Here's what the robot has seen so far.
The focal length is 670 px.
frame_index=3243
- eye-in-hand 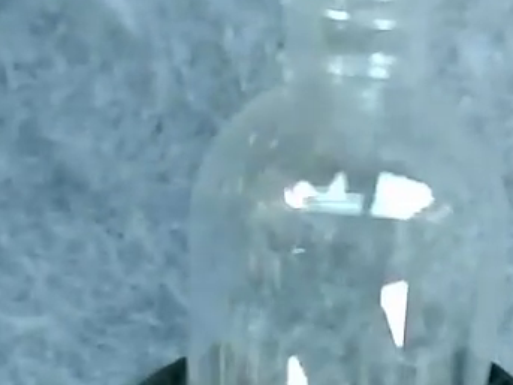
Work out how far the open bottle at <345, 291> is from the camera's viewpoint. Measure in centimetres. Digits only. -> 10.4
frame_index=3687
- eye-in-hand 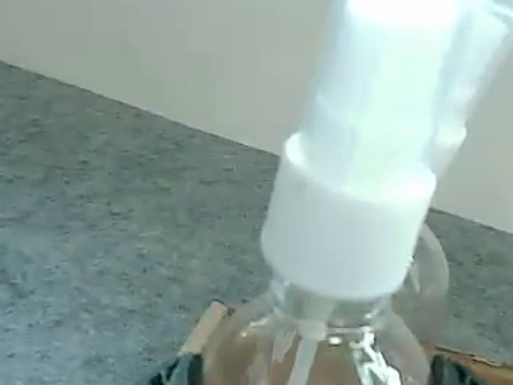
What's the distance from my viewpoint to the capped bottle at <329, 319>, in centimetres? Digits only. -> 10.7
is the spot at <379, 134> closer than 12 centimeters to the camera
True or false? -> True
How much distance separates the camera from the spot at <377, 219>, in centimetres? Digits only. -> 9.8
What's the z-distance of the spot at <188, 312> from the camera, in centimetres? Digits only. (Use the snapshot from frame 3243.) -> 10.9
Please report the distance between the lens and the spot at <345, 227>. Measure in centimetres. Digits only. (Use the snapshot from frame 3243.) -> 10.2
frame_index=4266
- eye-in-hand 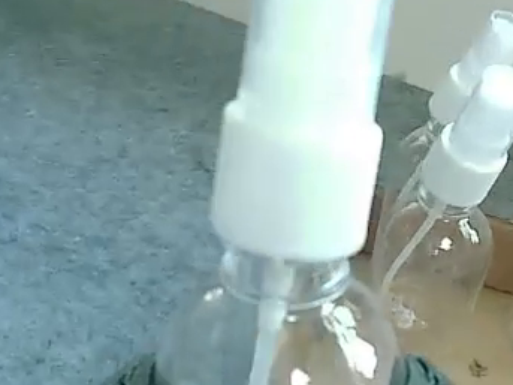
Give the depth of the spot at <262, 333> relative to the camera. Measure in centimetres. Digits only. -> 10.3
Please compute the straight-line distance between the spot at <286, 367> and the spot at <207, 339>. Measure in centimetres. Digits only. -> 1.4
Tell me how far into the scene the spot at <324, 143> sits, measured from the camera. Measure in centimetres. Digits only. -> 8.7
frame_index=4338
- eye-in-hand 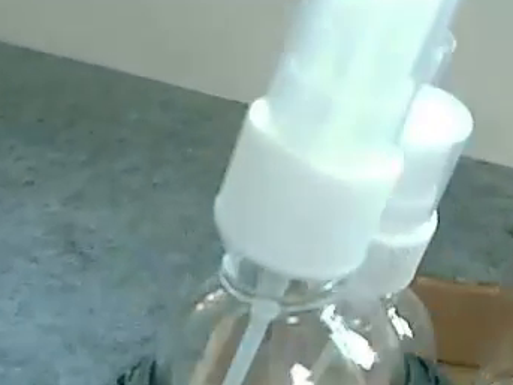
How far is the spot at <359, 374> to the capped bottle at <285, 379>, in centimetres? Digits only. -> 1.2
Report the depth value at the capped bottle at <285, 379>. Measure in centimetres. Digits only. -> 10.4
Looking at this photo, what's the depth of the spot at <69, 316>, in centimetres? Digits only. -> 29.4
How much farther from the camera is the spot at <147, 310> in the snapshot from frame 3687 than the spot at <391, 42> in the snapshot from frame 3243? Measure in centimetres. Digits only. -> 16.9
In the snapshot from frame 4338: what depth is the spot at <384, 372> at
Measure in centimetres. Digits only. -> 10.9
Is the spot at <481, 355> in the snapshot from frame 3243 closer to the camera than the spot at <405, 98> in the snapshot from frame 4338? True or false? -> False
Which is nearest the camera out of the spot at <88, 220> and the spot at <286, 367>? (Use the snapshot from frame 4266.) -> spot at <286, 367>
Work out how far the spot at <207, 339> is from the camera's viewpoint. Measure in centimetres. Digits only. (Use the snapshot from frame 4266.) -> 10.8
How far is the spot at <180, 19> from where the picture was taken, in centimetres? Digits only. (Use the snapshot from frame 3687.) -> 43.3
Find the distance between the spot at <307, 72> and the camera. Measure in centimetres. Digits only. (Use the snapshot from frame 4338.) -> 8.2
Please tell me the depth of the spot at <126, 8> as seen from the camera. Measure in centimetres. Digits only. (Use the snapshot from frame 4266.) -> 61.2
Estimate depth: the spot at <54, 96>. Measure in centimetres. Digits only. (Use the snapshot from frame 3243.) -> 10.5
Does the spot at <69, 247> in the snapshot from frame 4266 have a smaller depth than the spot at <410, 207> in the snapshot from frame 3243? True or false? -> False
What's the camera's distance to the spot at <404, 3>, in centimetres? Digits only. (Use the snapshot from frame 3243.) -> 9.9
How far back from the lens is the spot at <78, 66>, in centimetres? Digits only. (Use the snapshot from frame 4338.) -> 53.9
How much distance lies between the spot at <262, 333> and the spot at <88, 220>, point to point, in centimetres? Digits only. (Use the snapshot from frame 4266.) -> 28.2
